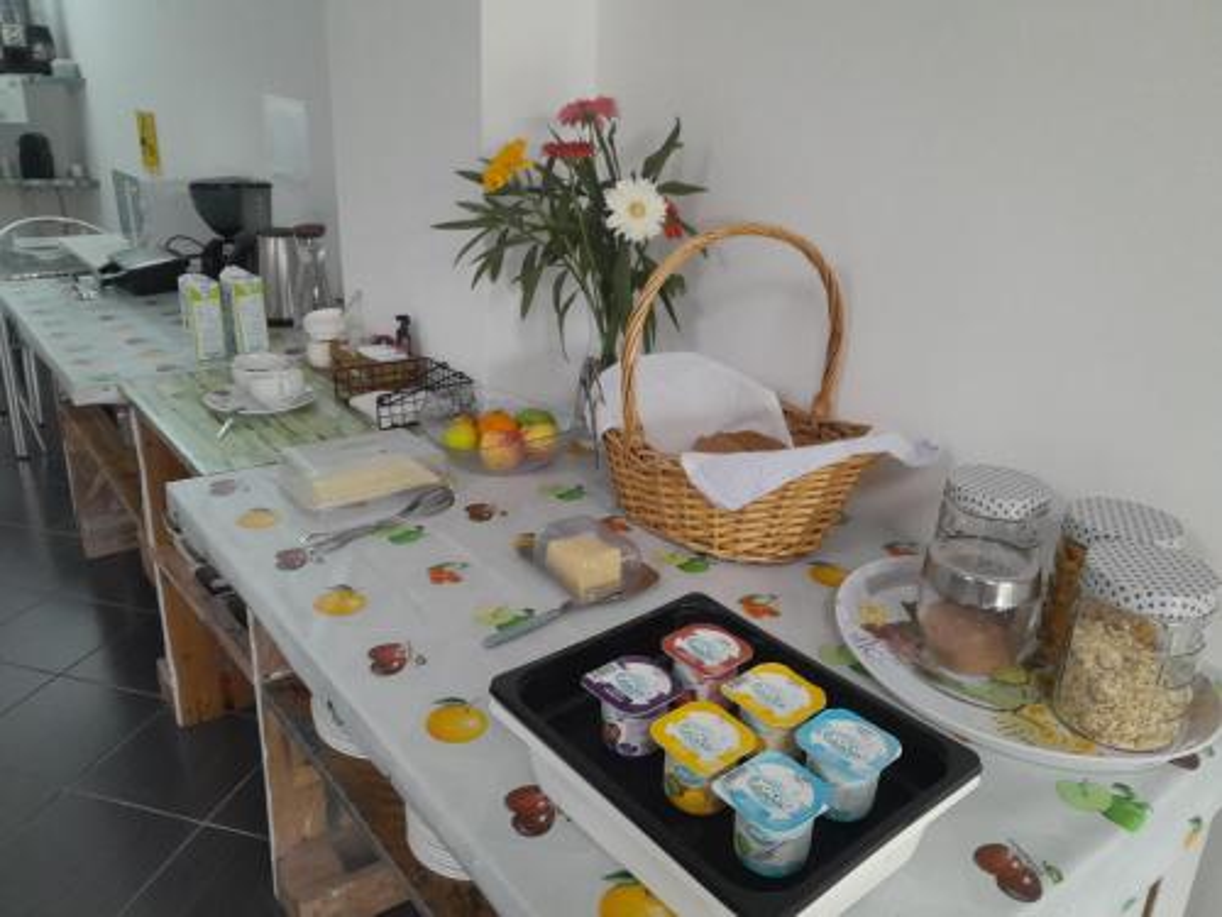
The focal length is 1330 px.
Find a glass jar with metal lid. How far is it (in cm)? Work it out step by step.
Position in the image: (1074, 551)
Edge pixels: (1039, 661), (1135, 504)
Size in pixels = sqrt((1135 - 1039)^2 + (661 - 504)^2) = 184 px
Real size: about 15.6 cm
Depth = focal length * real size / size in pixels = 1330 * 15.6 / 184 = 112.8 cm
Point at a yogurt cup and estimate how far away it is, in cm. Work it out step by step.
Position in the image: (773, 813)
Edge pixels: (768, 751), (778, 876)
Size in pixels = sqrt((778 - 768)^2 + (876 - 751)^2) = 125 px
Real size: about 8.5 cm
Depth = focal length * real size / size in pixels = 1330 * 8.5 / 125 = 90.4 cm
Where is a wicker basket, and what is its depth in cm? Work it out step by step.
Position in the image: (665, 475)
Edge pixels: (734, 226), (736, 558)
Size in pixels = sqrt((736 - 734)^2 + (558 - 226)^2) = 332 px
Real size: about 32.9 cm
Depth = focal length * real size / size in pixels = 1330 * 32.9 / 332 = 131.8 cm
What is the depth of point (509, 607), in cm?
123.8
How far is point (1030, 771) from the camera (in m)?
1.04
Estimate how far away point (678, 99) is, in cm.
154.1
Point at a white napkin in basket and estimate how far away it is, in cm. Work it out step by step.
Position in the image: (788, 465)
Edge pixels: (690, 480), (932, 443)
Size in pixels = sqrt((932 - 690)^2 + (480 - 443)^2) = 245 px
Real size: about 22.9 cm
Depth = focal length * real size / size in pixels = 1330 * 22.9 / 245 = 124.3 cm
